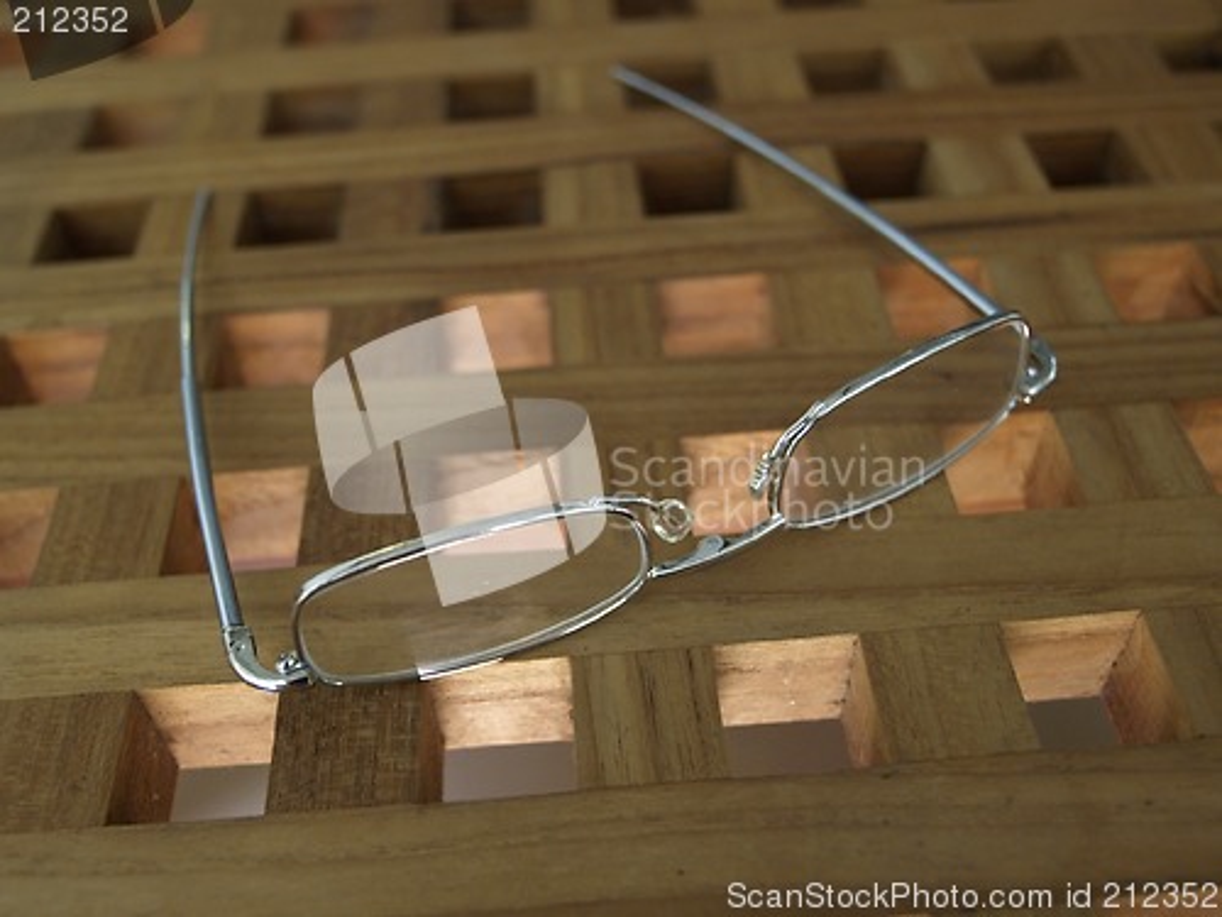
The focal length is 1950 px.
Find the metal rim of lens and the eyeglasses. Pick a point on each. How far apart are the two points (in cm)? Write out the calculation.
Metal rim of lens: at (443, 544), depth ≈ 28.4 cm
Eyeglasses: at (621, 529), depth ≈ 29.3 cm
Gap in the image plane ≈ 2.6 cm
Depth gap = 29.3 − 28.4 = 0.9 cm
Straight-line distance = √(gap in the image plane² + depth gap²) = √(2.6² + 0.9²) = 2.8 cm
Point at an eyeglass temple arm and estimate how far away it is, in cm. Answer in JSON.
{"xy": [204, 480], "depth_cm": 30.4}
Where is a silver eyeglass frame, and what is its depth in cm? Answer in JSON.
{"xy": [612, 507], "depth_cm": 29.3}
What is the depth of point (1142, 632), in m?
0.28
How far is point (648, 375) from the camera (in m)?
0.32
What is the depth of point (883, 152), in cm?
37.0
